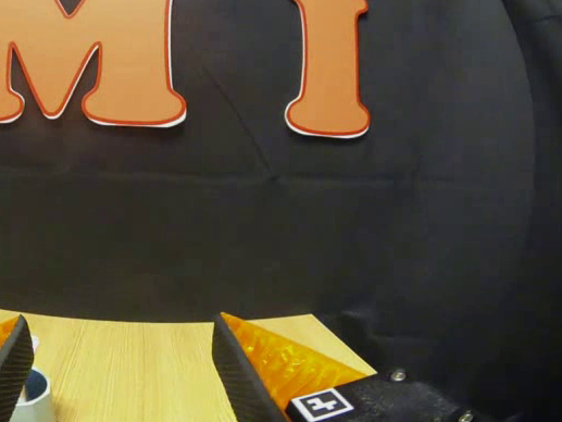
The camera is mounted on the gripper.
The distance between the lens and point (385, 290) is 693 mm.
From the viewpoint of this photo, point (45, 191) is 416 mm away.
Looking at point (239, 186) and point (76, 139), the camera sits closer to point (76, 139).
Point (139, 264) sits 504 mm from the camera.
